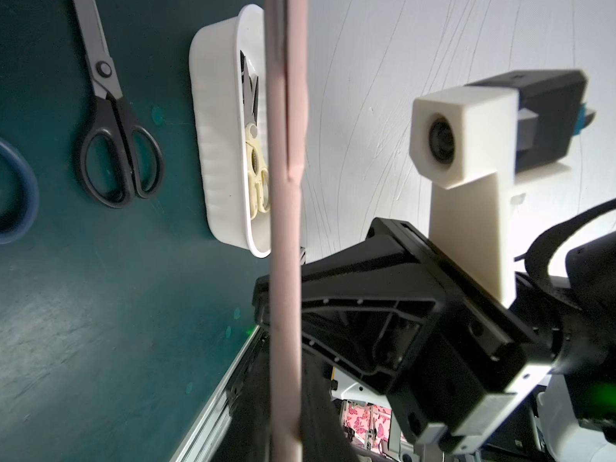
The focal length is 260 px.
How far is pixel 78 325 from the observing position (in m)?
0.173

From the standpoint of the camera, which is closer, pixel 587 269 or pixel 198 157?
pixel 587 269

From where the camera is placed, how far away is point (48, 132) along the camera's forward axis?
0.466 ft

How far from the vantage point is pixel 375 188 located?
617 mm

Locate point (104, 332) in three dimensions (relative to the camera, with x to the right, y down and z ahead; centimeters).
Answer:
(-15.8, 7.4, 19.2)

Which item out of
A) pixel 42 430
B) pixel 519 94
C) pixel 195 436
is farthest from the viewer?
pixel 195 436

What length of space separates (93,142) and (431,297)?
22.4 centimetres

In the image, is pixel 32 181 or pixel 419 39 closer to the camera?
pixel 32 181

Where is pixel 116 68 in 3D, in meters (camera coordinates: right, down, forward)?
(-0.141, -0.112, 0.177)

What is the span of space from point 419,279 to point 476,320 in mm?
25

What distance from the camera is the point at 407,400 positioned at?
0.133 metres

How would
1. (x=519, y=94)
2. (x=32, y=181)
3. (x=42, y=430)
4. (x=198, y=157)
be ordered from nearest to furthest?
(x=519, y=94)
(x=32, y=181)
(x=42, y=430)
(x=198, y=157)

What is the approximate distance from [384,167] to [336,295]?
0.523 metres

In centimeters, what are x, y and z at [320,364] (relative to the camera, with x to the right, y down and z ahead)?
(1.6, 17.9, 38.2)

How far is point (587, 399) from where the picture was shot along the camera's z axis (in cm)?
15.7

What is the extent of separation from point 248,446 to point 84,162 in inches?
7.41

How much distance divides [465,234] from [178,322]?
0.272 metres

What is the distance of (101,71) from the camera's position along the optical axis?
161 mm

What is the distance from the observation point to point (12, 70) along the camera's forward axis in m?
0.124

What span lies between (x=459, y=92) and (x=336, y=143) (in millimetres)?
522

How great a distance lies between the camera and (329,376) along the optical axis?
407 mm

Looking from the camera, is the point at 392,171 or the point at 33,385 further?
the point at 392,171

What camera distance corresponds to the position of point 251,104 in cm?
35.7
